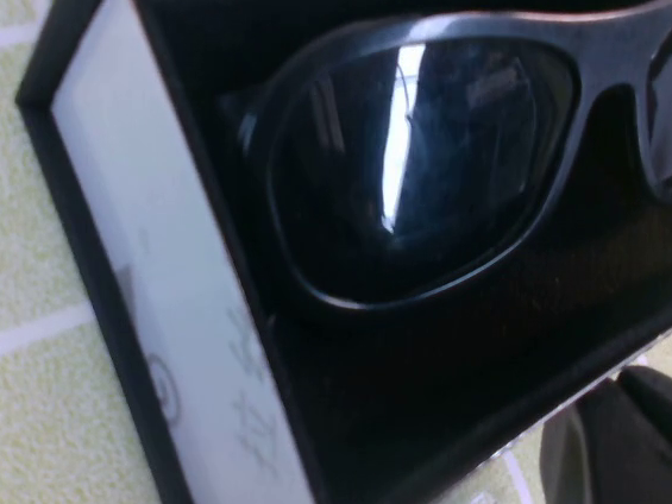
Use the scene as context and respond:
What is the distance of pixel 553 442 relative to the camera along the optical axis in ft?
0.359

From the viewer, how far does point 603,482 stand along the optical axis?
79mm

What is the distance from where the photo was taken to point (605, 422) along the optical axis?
9.2 centimetres

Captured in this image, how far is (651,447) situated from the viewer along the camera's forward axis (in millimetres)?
86

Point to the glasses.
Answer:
(420, 168)
